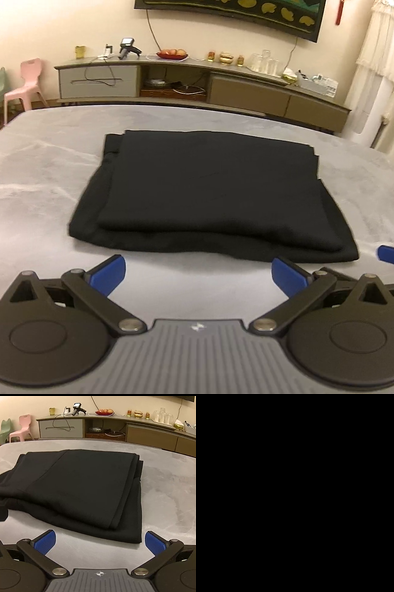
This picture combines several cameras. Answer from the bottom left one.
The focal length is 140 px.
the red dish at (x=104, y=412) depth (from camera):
1.546 m
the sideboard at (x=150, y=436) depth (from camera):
1.406 m
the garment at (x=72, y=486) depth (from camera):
0.264 m
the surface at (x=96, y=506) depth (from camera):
0.232 m
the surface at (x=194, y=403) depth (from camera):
1.252 m
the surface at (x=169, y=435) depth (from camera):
1.336 m
